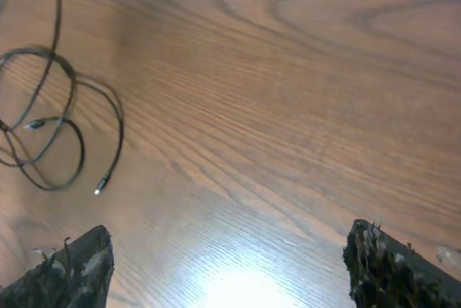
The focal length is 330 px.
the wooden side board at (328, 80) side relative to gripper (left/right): right
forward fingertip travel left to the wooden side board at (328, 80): 291 millimeters
